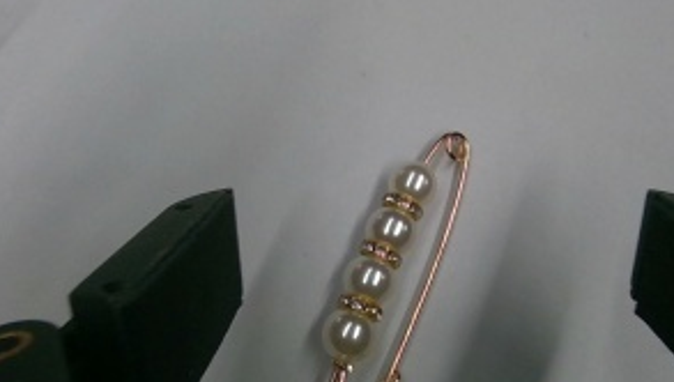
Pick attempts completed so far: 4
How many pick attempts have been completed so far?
4 pick attempts
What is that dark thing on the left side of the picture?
A gripper finger
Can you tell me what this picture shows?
A decorative safety pin with pearl-like beads and sparkly spacers lies on a plain pale surface between two dark gripper fingers.
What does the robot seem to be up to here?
Probably getting ready to pick something up
Which is at a greater distance from the camera, the surface at (606, 58) or the pearl pin at (389, 281)? Answer in a sentence.
The surface at (606, 58), it's more distant.
Find the real distance, not the image one, between the surface at (65, 139) and the surface at (295, 284). Use cm. Tell me briefly.
6.7 centimetres
